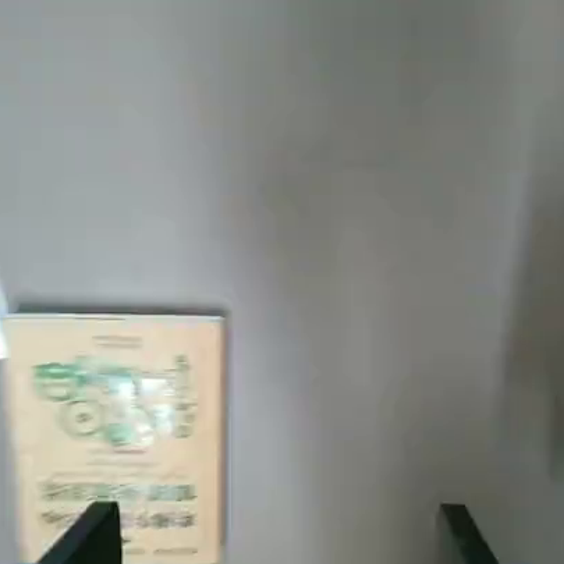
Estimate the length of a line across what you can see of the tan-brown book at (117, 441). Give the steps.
Physical size ≈ 17.7 cm
Opposite edges: (11, 441), (224, 441)
Apparent size = 224 − 11 = 213 px
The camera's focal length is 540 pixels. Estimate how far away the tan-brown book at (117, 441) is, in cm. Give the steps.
Depth = focal length × physical size ÷ apparent size = 540 × 17.7 ÷ 213 = 44.9 cm
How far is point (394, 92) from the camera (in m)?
0.422
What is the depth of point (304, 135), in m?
0.423
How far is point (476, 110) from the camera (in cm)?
43.4
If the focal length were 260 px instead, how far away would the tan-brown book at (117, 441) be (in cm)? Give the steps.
Depth = focal length × physical size ÷ apparent size = 260 × 17.7 ÷ 213 = 21.6 cm
